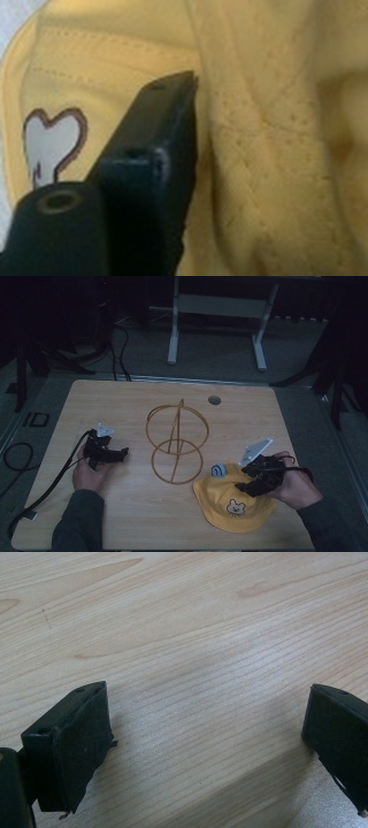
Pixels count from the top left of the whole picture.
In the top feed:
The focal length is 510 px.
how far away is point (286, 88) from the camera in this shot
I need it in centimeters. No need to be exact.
9 cm

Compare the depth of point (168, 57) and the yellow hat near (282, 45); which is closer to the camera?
The yellow hat near (282, 45)

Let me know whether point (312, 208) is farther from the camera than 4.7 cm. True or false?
True

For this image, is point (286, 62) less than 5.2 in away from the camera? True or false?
True

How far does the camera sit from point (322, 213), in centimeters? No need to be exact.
9 cm

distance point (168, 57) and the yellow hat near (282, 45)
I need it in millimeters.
36 mm

